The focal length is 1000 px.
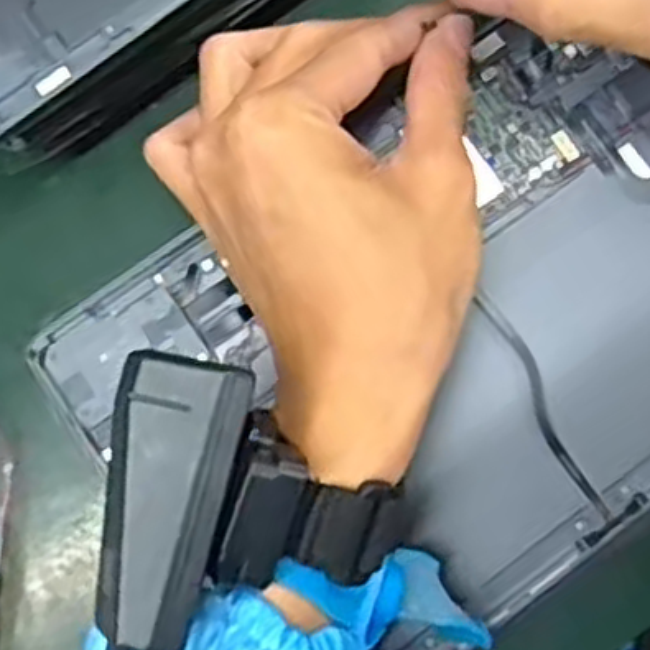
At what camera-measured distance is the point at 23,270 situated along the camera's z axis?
1.307ft

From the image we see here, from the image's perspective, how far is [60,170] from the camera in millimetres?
395

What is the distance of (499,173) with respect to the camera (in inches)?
13.65

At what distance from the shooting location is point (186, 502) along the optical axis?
26.2 cm

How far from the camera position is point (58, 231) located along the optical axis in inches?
15.66

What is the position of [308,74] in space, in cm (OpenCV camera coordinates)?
(-0.5, -7.2, 28.3)

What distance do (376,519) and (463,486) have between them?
0.076m

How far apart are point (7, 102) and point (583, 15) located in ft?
0.627

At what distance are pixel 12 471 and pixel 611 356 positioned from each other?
220 millimetres

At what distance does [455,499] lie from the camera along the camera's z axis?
352 millimetres

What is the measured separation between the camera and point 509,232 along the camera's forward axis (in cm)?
34.8

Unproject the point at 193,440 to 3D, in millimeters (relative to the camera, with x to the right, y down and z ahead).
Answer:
(-32, 27, 263)

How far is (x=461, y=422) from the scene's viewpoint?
1.157ft

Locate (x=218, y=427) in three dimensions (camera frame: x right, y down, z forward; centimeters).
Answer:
(-2.6, 2.4, 26.4)

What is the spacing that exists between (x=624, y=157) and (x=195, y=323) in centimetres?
16.1

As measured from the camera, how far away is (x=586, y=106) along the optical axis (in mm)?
344

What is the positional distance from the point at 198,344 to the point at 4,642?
12.9 cm
